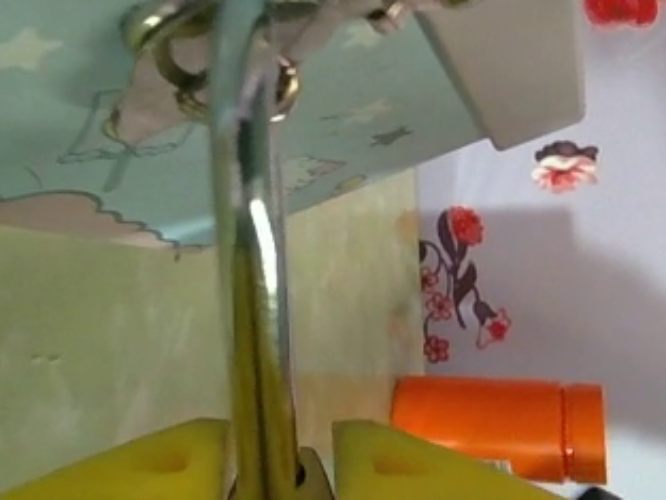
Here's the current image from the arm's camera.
Q: does the point at (x=301, y=264) exceed 7.2 inches in distance from the camera
A: yep
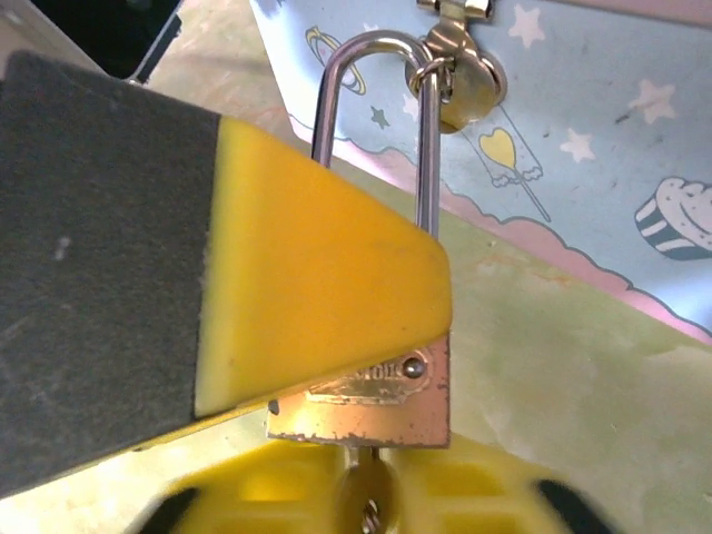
Q: does the point at (x=426, y=75) exceed 2 inches in distance from the camera
A: yep
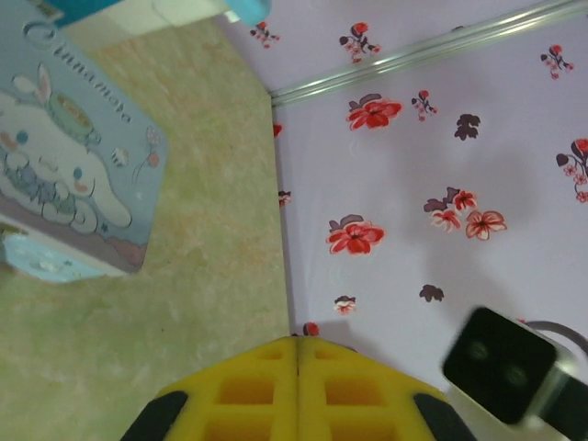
Q: does the point at (x=209, y=207) exceed 9.8 inches in distance from the camera
A: yep
